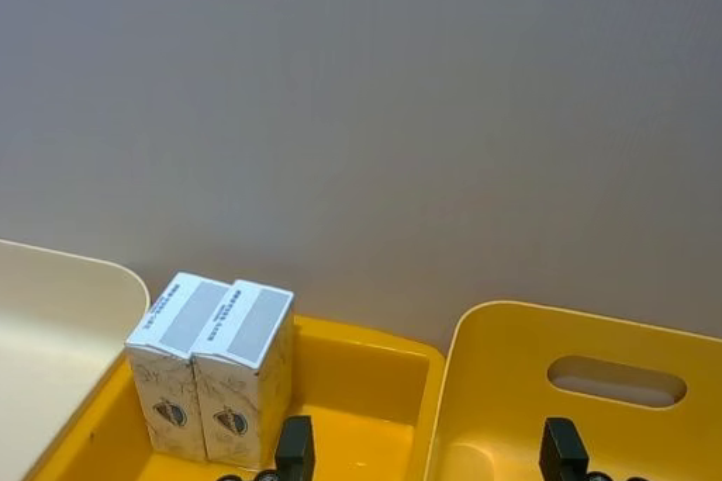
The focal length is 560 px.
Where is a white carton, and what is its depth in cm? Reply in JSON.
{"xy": [159, 345], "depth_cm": 27.7}
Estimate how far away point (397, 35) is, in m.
0.231
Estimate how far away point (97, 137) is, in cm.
29.7
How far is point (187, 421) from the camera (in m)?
0.312
